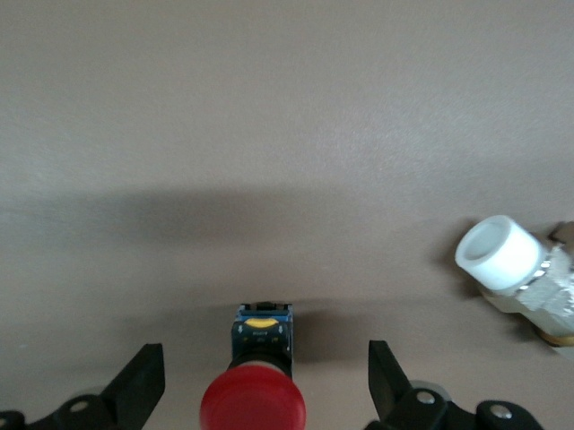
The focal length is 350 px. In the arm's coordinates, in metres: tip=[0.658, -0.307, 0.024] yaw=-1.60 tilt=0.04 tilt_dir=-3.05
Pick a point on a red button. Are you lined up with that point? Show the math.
Red button: at (254, 408)
Going straight down, the gripper lands at: (267, 350)
Gap right in the picture ≈ -0.003 m
Gap up in the picture ≈ -0.001 m
Picture right, in the arm's axes = (cos(yaw), sin(yaw)) = (cos(-1.60), sin(-1.60)) = (-0.029, -1.000)
Picture up, in the arm's axes = (-sin(yaw), cos(yaw)) = (1.000, -0.029)
Move = gap right * picture right + gap up * picture up = -0.003 * (-0.029, -1.000) + (-0.001) * (1.000, -0.029) = (-0.001, 0.003) m
Target = tip + move = (0.658, -0.307) + (-0.001, 0.003) = (0.657, -0.304) m
Distance to move = sqrt((-0.001)^2 + 0.003^2) = 0.003 m
Lined up (within 0.02 m)? 0.003 < 0.02, so yes
